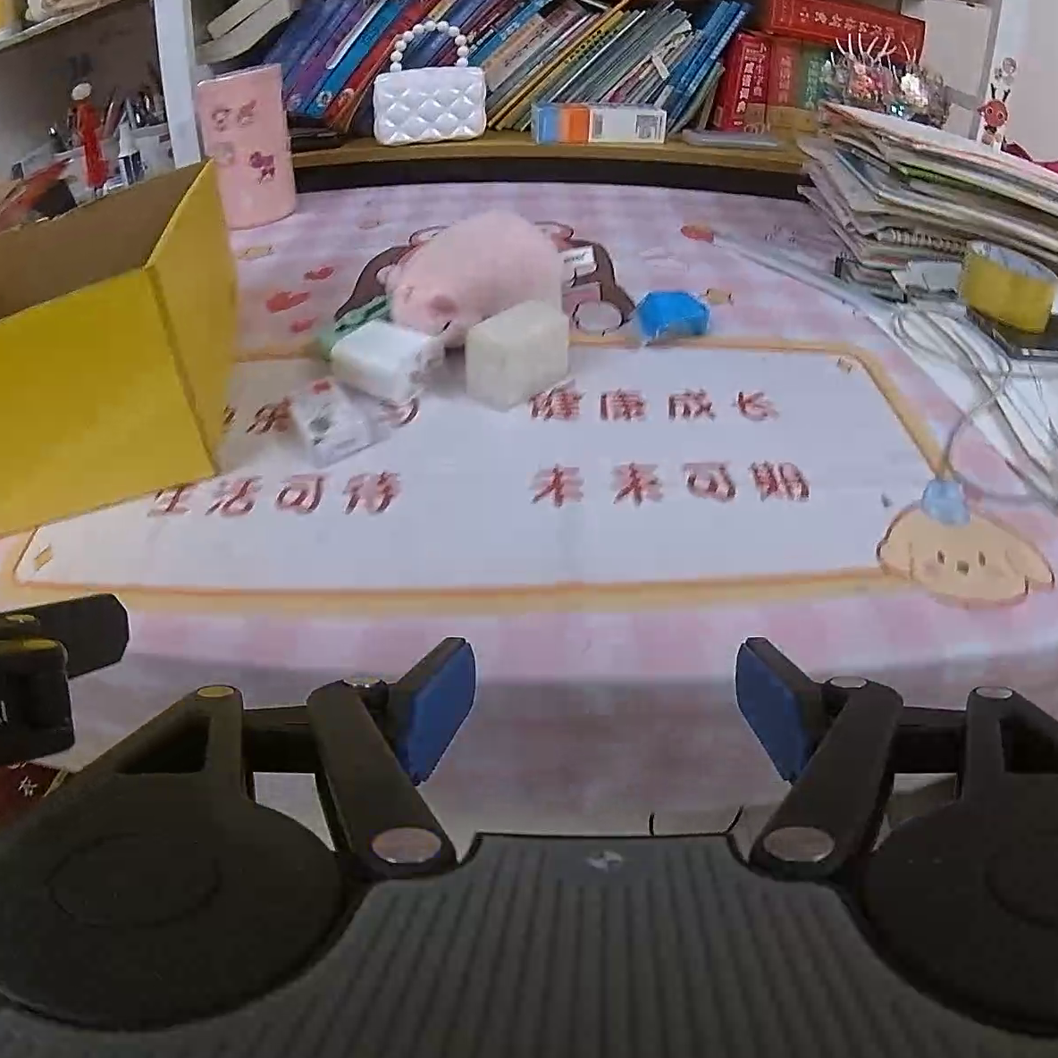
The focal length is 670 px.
Prompt: Suppose the pink cup and the yellow tape roll trade spots. Would the pink cup then be the one farther right in the image?
A. yes
B. no
Response: A

Prompt: To crop the cream cube at pixel (517, 354) out of this picture while leaving the pink cup in, which edge, right or left, should the crop come from?
A. right
B. left
Response: A

Prompt: To make the white charger block at pixel (382, 361)'s bounding box enclose the yellow tape roll as well, do you extend it on the right or left side?
A. right
B. left
Response: A

Prompt: To tow the small white packet at pixel (328, 424) farther from the cream cube at pixel (517, 354), which way should the robot drag it, right or left?
A. left
B. right
Response: A

